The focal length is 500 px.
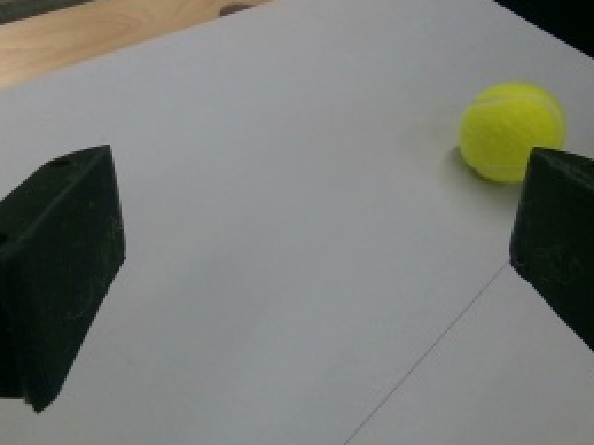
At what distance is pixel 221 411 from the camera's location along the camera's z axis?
21.8 centimetres

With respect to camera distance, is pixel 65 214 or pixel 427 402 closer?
pixel 65 214

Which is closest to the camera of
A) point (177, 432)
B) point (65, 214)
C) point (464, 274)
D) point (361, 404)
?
point (65, 214)

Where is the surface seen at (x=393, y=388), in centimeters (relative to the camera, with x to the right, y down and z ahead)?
(4.7, 8.1, 24.3)

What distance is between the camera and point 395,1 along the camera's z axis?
0.51m

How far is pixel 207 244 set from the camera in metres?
0.27

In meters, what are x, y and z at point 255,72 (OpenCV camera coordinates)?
(-0.032, -0.116, 0.382)

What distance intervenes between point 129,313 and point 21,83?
19.3 cm

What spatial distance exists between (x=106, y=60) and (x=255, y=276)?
0.21 meters

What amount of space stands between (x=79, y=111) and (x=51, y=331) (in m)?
0.28

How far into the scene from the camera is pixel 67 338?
0.08 m

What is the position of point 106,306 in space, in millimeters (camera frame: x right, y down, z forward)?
(-92, 40, 237)

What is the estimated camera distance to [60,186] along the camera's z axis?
0.08 m

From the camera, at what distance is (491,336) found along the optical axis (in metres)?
0.28

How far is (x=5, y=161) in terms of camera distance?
281 millimetres

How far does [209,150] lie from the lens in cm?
31.8

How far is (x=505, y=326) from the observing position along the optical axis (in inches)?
11.05

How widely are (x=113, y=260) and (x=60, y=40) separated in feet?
1.22

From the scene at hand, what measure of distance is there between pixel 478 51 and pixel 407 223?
253 mm

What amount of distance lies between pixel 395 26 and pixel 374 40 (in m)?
0.04

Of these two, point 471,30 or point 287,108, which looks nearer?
point 287,108

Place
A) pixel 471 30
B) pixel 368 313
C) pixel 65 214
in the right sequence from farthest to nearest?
1. pixel 471 30
2. pixel 368 313
3. pixel 65 214

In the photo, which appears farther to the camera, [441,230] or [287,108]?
[287,108]
